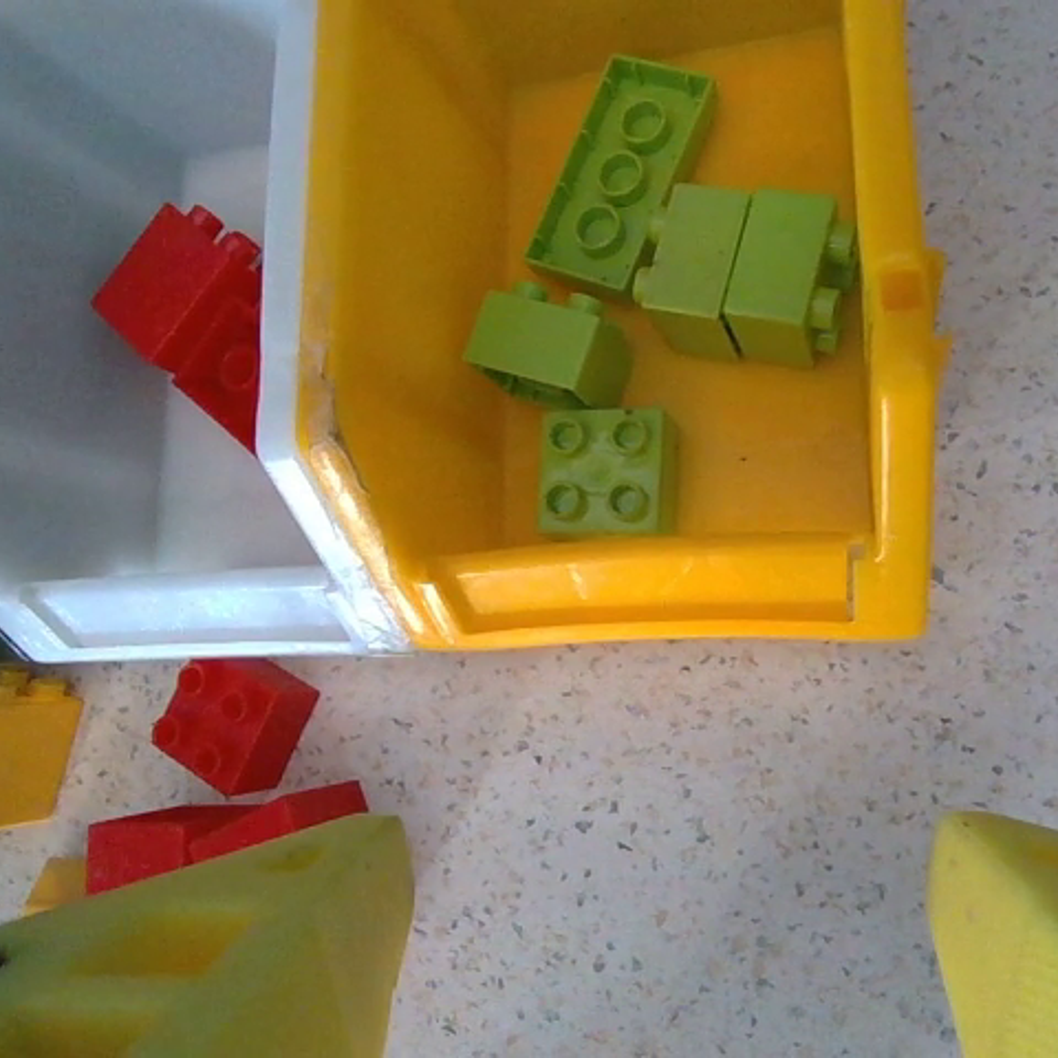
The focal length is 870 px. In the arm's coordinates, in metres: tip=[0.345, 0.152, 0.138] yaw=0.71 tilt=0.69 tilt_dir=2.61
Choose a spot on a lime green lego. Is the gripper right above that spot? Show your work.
Lime green lego: at (640, 142)
Where the gripper would land: (799, 771)
Gap right in the image ≈ -0.033 m
Gap up in the image ≈ 0.164 m
Image right, in the arm's axes = (cos(yaw), sin(yaw)) = (cos(0.71), sin(0.71)) = (0.758, 0.652)
Image up, in the arm's axes = (-sin(yaw), cos(yaw)) = (-0.652, 0.758)
Move = gap right * image right + gap up * image up = -0.033 * (0.758, 0.652) + 0.164 * (-0.652, 0.758) = (-0.132, 0.103) m
New position = tip + move = (0.345, 0.152) + (-0.132, 0.103) = (0.213, 0.255) m
Length of the move = sqrt((-0.132)^2 + 0.103^2) = 0.167 m
Lined up (within 0.02 m)? 0.167 >= 0.02, so no
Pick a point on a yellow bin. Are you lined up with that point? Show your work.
Yellow bin: at (444, 109)
Where the gripper would land: (799, 771)
Gap right in the image ≈ -0.078 m
Gap up in the image ≈ 0.164 m
Image right, in the arm's axes = (cos(yaw), sin(yaw)) = (cos(0.71), sin(0.71)) = (0.758, 0.652)
Image up, in the arm's axes = (-sin(yaw), cos(yaw)) = (-0.652, 0.758)
Move = gap right * image right + gap up * image up = -0.078 * (0.758, 0.652) + 0.164 * (-0.652, 0.758) = (-0.166, 0.073) m
New position = tip + move = (0.345, 0.152) + (-0.166, 0.073) = (0.179, 0.225) m
Length of the move = sqrt((-0.166)^2 + 0.073^2) = 0.181 m
Lined up (within 0.02 m)? 0.181 >= 0.02, so no
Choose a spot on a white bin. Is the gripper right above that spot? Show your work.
White bin: at (115, 530)
Where the gripper would land: (799, 771)
Gap right in the image ≈ -0.193 m
Gap up in the image ≈ 0.067 m
Image right, in the arm's axes = (cos(yaw), sin(yaw)) = (cos(0.71), sin(0.71)) = (0.758, 0.652)
Image up, in the arm's axes = (-sin(yaw), cos(yaw)) = (-0.652, 0.758)
Move = gap right * image right + gap up * image up = -0.193 * (0.758, 0.652) + 0.067 * (-0.652, 0.758) = (-0.190, -0.075) m
New position = tip + move = (0.345, 0.152) + (-0.190, -0.075) = (0.155, 0.077) m
Length of the move = sqrt((-0.190)^2 + (-0.075)^2) = 0.204 m
Lined up (within 0.02 m)? 0.204 >= 0.02, so no
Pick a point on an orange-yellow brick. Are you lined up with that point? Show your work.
Orange-yellow brick: at (14, 721)
Where the gripper would land: (799, 771)
Gap right in the image ≈ -0.227 m
Gap up in the image ≈ 0.012 m
Image right, in the arm's axes = (cos(yaw), sin(yaw)) = (cos(0.71), sin(0.71)) = (0.758, 0.652)
Image up, in the arm's axes = (-sin(yaw), cos(yaw)) = (-0.652, 0.758)
Move = gap right * image right + gap up * image up = -0.227 * (0.758, 0.652) + 0.012 * (-0.652, 0.758) = (-0.180, -0.139) m
New position = tip + move = (0.345, 0.152) + (-0.180, -0.139) = (0.165, 0.013) m
Length of the move = sqrt((-0.180)^2 + (-0.139)^2) = 0.227 m
Lined up (within 0.02 m)? 0.227 >= 0.02, so no
